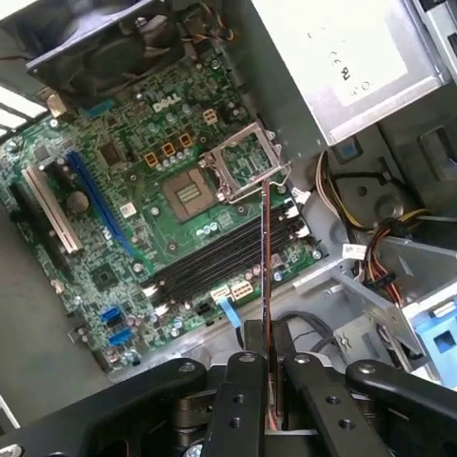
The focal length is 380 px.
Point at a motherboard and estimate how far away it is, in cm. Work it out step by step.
Position in the image: (131, 197)
Edges: (43, 267), (273, 143)
Size in pixels = sqrt((273 - 43)**2 + (267 - 143)**2) = 261 px
Actual size ~ 24.8 cm
Depth = focal length * actual size / size in pixels = 380 * 24.8 / 261 = 36.1 cm
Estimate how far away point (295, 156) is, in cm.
30.5
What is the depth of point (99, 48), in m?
0.231
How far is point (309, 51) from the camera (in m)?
0.212
